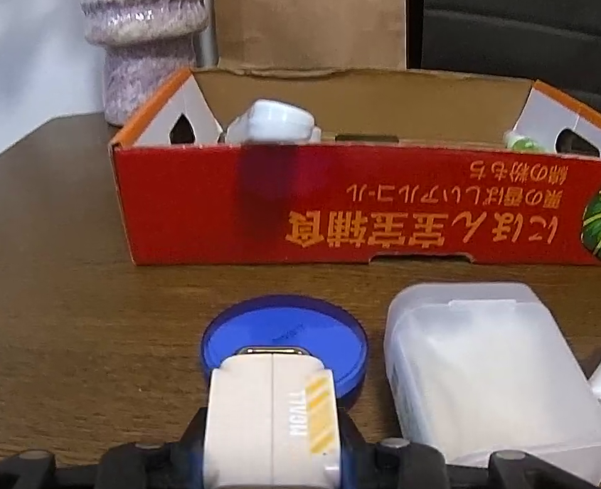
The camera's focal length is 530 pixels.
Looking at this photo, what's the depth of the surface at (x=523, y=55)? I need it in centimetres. 49.1
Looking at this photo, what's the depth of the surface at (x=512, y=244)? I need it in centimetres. 29.1
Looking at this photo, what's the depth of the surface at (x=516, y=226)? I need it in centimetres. 28.5
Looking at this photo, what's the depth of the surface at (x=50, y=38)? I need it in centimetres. 60.7
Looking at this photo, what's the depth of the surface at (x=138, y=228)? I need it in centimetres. 27.9
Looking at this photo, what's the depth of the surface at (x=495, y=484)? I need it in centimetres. 8.7
